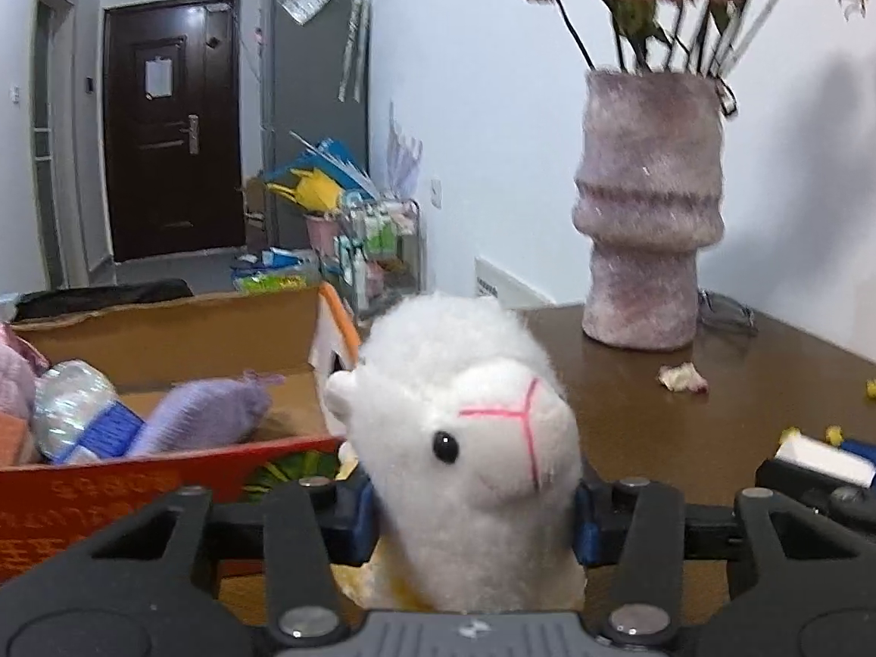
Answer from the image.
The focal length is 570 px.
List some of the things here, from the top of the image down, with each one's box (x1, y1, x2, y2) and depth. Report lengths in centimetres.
stone flower vase: [573, 70, 724, 350]; 42.7 cm
clear plastic bottle: [31, 360, 142, 462]; 25.3 cm
dried flower petal: [657, 363, 709, 394]; 41.0 cm
purple plush toy: [128, 375, 275, 456]; 23.0 cm

